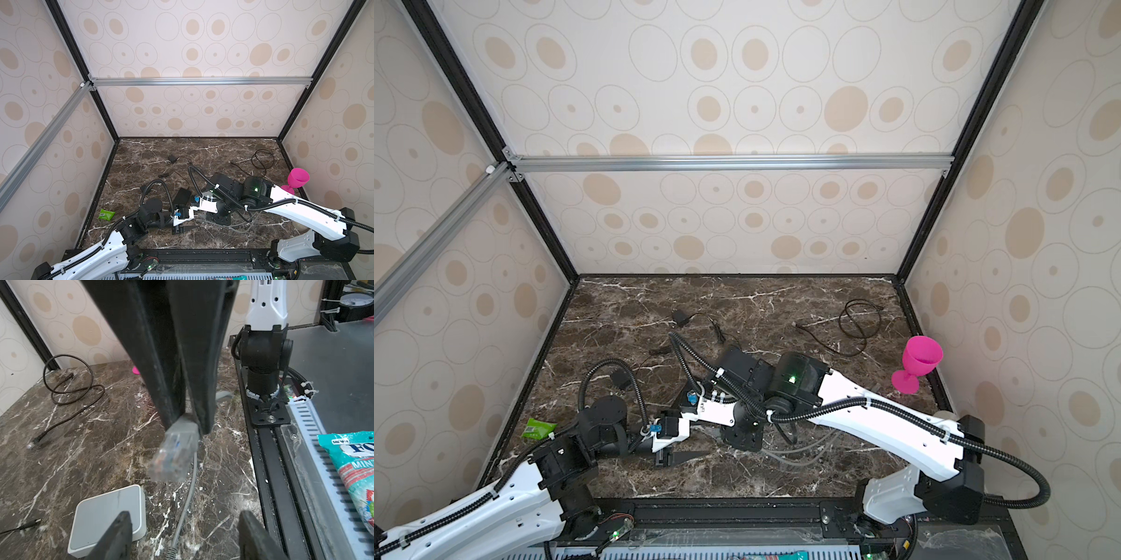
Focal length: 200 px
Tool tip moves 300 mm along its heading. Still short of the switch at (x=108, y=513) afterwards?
No.
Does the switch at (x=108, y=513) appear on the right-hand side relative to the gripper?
No.
